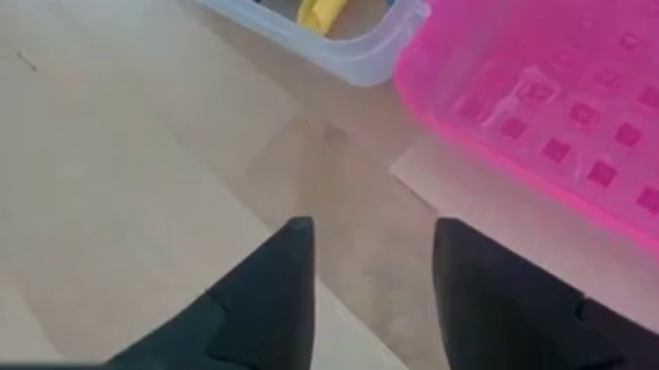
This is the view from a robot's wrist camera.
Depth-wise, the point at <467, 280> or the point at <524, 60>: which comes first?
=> Pretty sure it's the point at <467, 280>.
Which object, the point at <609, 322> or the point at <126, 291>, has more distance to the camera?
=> The point at <126, 291> is deeper.
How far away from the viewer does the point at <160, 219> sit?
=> The camera is 9.8 inches from the point at <160, 219>.
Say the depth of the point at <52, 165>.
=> I'd estimate 10.7 inches.
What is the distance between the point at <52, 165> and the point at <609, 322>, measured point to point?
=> My estimate is 10.2 inches.
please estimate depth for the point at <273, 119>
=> Roughly 10.0 inches.
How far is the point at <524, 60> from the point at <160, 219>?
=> My estimate is 6.3 inches.
